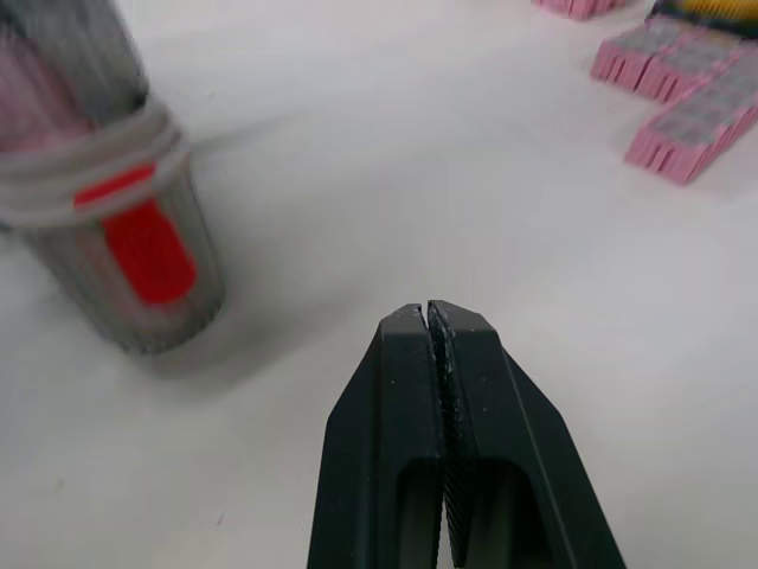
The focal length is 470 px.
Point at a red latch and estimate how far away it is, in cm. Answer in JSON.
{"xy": [148, 249], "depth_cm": 12.5}
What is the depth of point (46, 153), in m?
0.099
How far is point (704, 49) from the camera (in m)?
0.306
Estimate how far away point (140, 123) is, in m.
0.112
